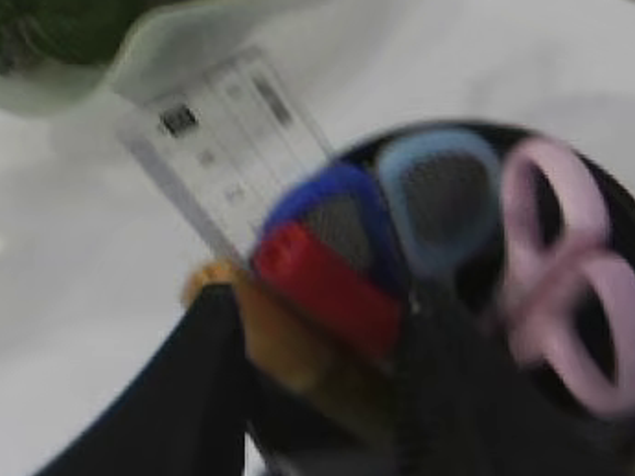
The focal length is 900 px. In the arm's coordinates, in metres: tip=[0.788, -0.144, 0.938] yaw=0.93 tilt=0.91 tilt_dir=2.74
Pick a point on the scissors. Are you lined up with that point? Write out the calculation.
Scissors: pixel (547, 282)
Going straight down, the gripper lands at: (463, 428)
Offset right in the picture ~ 0.029 m
Offset up in the picture ~ 0.014 m
Picture right, in the arm's axes = (cos(yaw), sin(yaw)) = (cos(0.93), sin(0.93)) = (0.598, 0.802)
Picture up, in the arm's axes = (-sin(yaw), cos(yaw)) = (-0.802, 0.598)
Move = offset right * picture right + offset up * picture up = 0.029 * (0.598, 0.802) + 0.014 * (-0.802, 0.598) = (0.006, 0.032) m
Goal = tip + move = (0.788, -0.144) + (0.006, 0.032) = (0.794, -0.112) m
Distance to move = sqrt(0.006**2 + 0.032**2) = 0.033 m
Lined up (within 0.02 m)? 0.033 >= 0.02, so no
